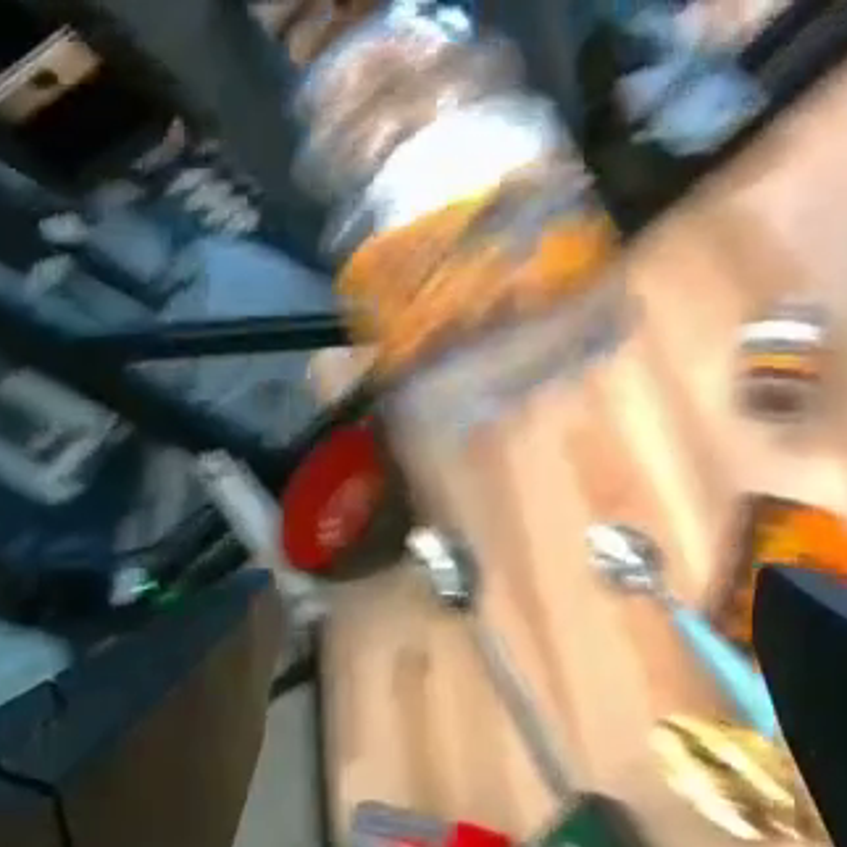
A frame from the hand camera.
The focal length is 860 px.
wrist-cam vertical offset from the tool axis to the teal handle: 7in down.
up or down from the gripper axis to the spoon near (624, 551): Down.
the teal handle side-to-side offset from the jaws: 5in right.
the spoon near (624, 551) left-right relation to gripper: Right.
